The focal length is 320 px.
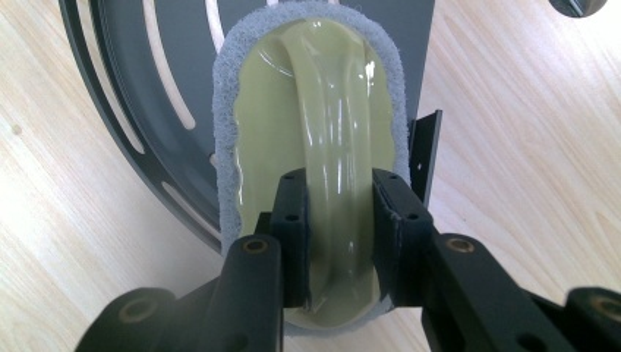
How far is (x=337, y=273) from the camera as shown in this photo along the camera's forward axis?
0.300 feet

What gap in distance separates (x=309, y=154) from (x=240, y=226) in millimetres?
47

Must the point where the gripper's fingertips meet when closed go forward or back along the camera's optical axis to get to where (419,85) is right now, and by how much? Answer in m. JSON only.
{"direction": "forward", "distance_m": 0.105}

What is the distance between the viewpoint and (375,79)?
0.12 meters

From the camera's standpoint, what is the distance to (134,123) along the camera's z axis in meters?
0.20

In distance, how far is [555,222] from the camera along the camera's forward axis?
227mm

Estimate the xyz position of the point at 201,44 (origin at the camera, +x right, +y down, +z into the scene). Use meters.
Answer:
(-0.071, -0.086, 0.208)

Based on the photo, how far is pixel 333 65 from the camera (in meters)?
0.09

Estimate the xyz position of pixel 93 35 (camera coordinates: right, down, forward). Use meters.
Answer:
(-0.138, -0.089, 0.200)

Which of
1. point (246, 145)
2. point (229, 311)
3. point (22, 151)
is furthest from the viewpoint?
point (22, 151)

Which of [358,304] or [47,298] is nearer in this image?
[358,304]

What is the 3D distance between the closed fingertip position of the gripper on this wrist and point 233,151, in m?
0.04

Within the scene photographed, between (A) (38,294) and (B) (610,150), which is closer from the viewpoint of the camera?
(A) (38,294)

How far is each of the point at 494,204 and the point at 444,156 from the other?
0.05 metres

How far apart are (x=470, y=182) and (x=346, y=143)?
6.61 inches

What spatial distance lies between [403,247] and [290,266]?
0.03 meters

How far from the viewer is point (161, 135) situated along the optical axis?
0.679ft

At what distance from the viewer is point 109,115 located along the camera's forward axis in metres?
0.17

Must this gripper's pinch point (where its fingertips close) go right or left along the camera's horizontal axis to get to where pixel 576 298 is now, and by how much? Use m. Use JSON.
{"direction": "right", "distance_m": 0.041}

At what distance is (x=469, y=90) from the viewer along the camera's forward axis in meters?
0.22

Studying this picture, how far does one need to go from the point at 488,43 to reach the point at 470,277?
215mm

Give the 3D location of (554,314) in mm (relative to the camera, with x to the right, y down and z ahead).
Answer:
(48, 27, 62)

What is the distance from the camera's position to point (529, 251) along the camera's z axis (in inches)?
8.95

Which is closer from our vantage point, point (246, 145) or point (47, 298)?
point (246, 145)

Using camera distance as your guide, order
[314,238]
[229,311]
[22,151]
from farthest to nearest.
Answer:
1. [22,151]
2. [314,238]
3. [229,311]

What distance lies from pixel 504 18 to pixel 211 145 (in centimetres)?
21.9

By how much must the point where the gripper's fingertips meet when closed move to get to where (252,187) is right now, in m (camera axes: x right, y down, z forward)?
(-0.029, -0.002, 0.002)
